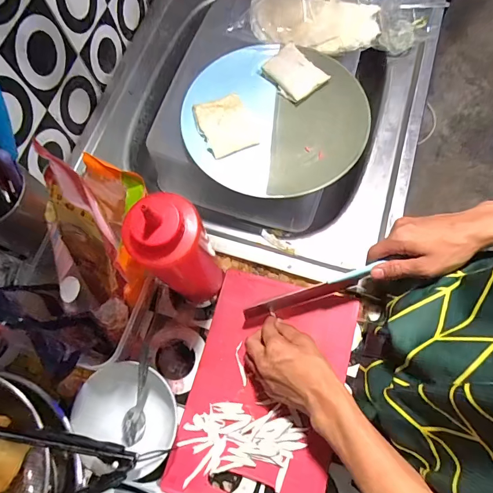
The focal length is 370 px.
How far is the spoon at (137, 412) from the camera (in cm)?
43.6
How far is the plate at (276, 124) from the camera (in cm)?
53.0
